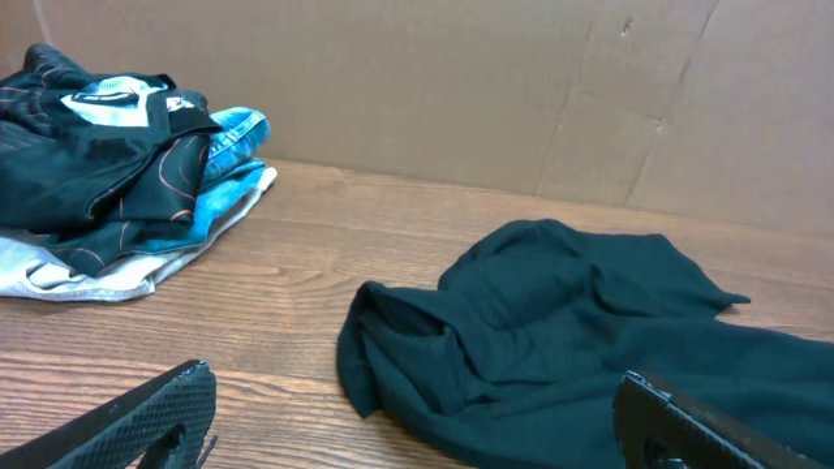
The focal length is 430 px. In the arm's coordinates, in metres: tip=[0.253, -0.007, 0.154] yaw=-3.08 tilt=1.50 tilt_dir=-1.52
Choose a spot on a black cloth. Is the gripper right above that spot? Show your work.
Black cloth: pixel (490, 358)
Spot straight below the gripper: below the picture
Error right in the picture ~ 0.082 m
Error up in the picture ~ 0.168 m
Picture right, in the arm's axes = (cos(yaw), sin(yaw)) = (cos(-3.08), sin(-3.08)) = (-0.998, -0.062)
Picture up, in the arm's axes = (-sin(yaw), cos(yaw)) = (0.062, -0.998)
Move = error right * picture right + error up * picture up = 0.082 * (-0.998, -0.062) + 0.168 * (0.062, -0.998) = (-0.071, -0.173) m
Goal = tip + move = (0.253, -0.007) + (-0.071, -0.173) = (0.182, -0.180) m
Distance to move = sqrt((-0.071)**2 + (-0.173)**2) = 0.187 m
Lined up (within 0.02 m)? 0.187 >= 0.02, so no
